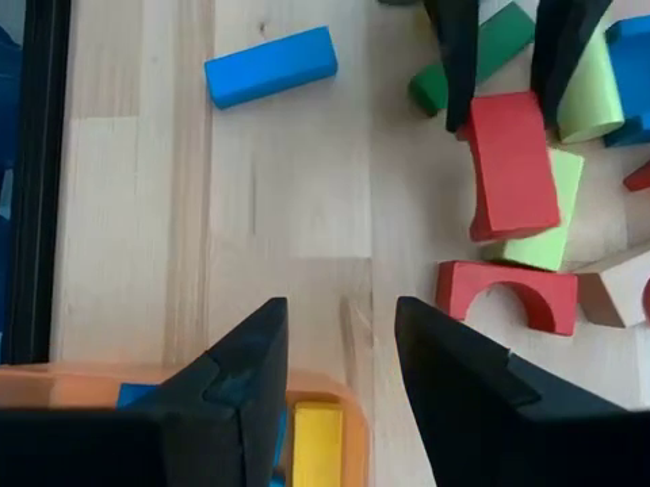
Sideways distance, fingertips to the blue bar @ (248, 75)?
[A] left 4 cm [B] right 4 cm
Answer:
A
Sideways distance, fingertips to the light green cylinder block @ (592, 108)?
[A] left 14 cm [B] right 14 cm
Answer:
B
Sideways distance, fingertips to the green bar @ (507, 31)?
[A] right 10 cm [B] left 10 cm
Answer:
A
What is the depth gap between the gripper fingertips and the light green cylinder block @ (592, 108), along the approach direction only?
[A] 20 cm [B] 14 cm
Answer:
B
remaining TCP advance to the green bar @ (507, 31)?
[A] 53 cm [B] 17 cm [C] 30 cm [D] 10 cm
Answer:
B
would 27 cm of forward travel leave the gripper short of the blue bar @ (248, 75)
[A] Yes [B] No
Answer:
B
